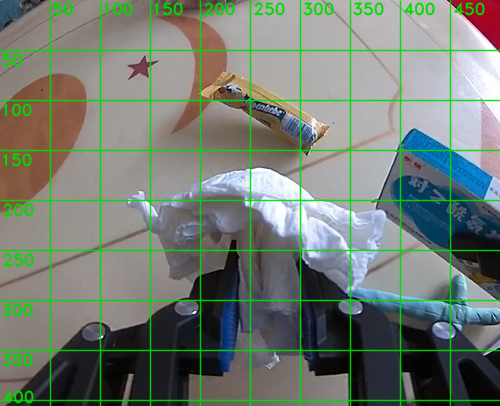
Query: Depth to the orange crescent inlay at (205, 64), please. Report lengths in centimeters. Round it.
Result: About 30 cm.
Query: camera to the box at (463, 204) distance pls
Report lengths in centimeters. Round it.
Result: 12 cm from the camera.
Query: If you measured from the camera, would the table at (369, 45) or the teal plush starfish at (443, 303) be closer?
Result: Should be the teal plush starfish.
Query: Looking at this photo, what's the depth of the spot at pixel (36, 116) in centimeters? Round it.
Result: Depth: 31 cm.
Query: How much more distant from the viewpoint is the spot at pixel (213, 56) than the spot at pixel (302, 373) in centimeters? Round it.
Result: 11 cm, approximately.
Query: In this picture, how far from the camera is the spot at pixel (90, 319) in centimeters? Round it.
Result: It's 22 cm away.
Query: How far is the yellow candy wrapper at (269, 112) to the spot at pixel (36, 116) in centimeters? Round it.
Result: roughly 30 cm
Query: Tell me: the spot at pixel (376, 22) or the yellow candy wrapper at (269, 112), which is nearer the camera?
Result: That would be the yellow candy wrapper at (269, 112).
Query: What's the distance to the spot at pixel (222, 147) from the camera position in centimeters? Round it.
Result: Looks like 26 cm.
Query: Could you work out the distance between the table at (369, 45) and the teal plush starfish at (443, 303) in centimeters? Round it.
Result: Roughly 28 cm.
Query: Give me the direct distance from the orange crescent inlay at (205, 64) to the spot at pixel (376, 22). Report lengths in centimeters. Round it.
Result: It's about 22 cm.
